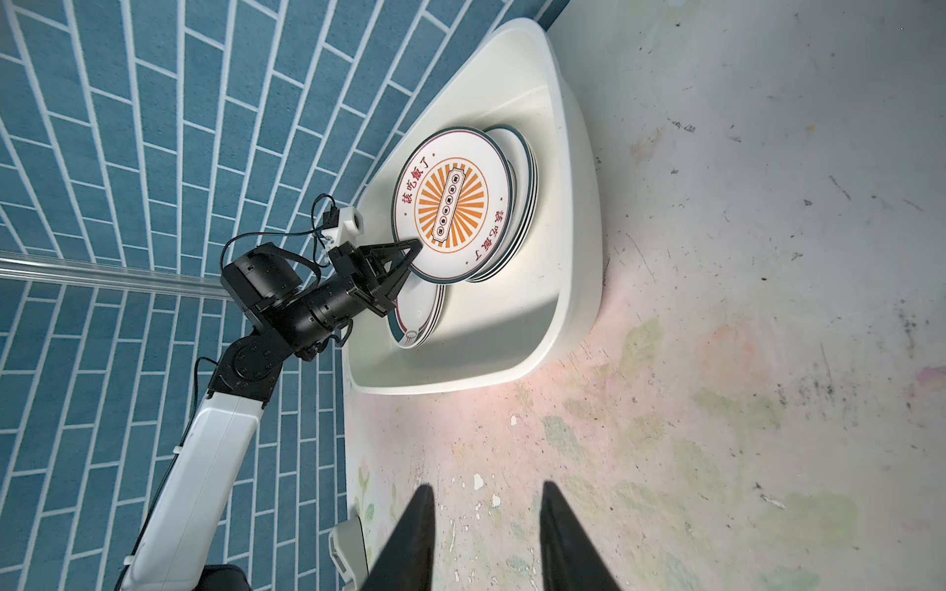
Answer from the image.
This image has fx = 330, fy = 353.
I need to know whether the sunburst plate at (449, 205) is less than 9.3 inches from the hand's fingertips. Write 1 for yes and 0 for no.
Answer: 0
